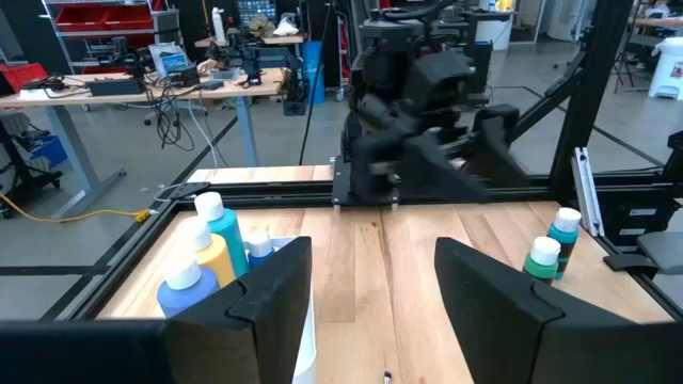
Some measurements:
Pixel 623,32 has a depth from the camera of 50 centimeters.
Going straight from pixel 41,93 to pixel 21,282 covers 102 centimeters.
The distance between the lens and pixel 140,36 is 379 centimeters.
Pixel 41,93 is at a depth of 190 centimeters.
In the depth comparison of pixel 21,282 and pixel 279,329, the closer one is pixel 279,329.
